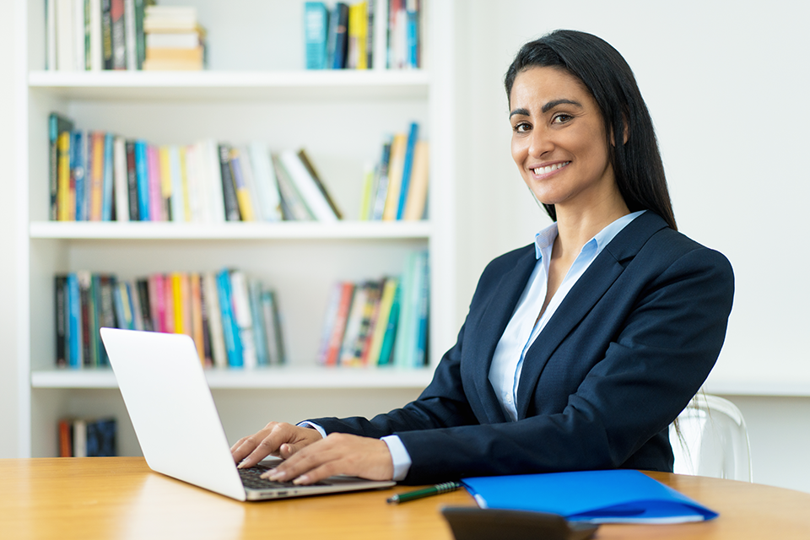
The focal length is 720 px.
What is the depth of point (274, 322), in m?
2.42
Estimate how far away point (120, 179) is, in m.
2.36
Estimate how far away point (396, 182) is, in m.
2.35
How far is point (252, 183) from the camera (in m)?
2.36
